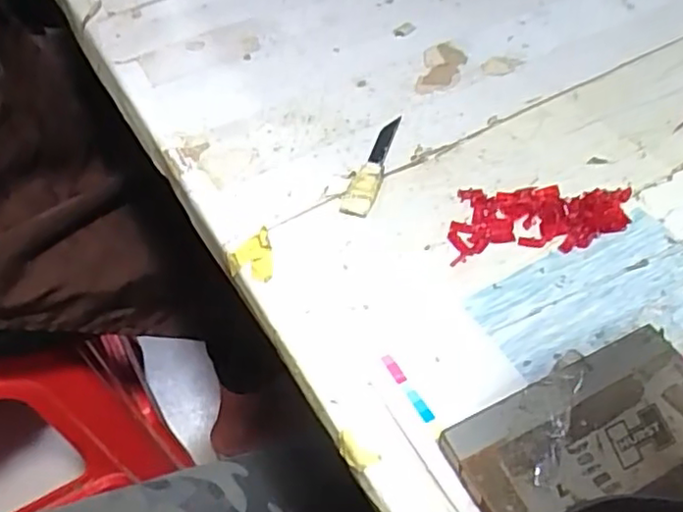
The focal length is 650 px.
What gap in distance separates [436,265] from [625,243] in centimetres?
8.7

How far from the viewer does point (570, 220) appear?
1.004 ft

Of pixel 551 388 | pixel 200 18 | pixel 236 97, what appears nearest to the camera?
pixel 551 388

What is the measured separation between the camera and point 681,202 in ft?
1.017

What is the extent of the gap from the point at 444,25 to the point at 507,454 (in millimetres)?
296

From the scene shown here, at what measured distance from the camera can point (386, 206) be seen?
32.6 cm

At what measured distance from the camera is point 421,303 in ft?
0.938

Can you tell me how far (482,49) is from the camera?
40.4cm

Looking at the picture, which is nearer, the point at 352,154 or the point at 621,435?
the point at 621,435

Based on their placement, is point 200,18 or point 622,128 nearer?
point 622,128

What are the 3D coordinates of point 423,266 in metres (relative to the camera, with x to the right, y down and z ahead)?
(0.038, 0.005, 0.301)

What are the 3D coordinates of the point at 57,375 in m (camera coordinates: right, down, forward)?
(-0.306, 0.129, 0.696)

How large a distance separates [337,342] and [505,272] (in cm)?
8.4

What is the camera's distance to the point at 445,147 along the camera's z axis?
13.78 inches

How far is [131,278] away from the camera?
0.586 m

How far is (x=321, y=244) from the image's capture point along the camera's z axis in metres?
0.311

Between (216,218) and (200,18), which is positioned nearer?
(216,218)

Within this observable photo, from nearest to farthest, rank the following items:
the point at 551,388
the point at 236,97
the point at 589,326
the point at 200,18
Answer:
the point at 551,388, the point at 589,326, the point at 236,97, the point at 200,18

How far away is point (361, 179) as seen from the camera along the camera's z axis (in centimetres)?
33.3

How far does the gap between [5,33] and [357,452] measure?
0.538m

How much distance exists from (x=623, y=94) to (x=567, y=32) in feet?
0.217

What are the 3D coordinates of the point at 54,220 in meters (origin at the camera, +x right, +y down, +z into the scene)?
(-0.242, -0.030, 0.544)

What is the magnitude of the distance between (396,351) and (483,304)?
45 mm
